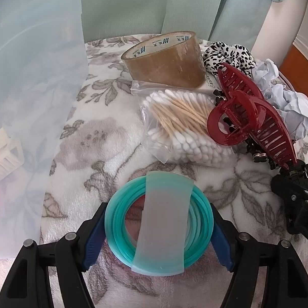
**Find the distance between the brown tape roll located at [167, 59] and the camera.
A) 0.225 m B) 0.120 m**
B)

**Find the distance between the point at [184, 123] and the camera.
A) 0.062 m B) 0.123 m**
B)

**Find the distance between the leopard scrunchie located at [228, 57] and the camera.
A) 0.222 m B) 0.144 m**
B)

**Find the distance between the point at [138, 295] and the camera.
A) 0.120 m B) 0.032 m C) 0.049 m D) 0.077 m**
D)

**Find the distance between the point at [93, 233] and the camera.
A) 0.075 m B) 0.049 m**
A)

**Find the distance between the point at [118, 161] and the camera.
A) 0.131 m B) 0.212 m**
A)

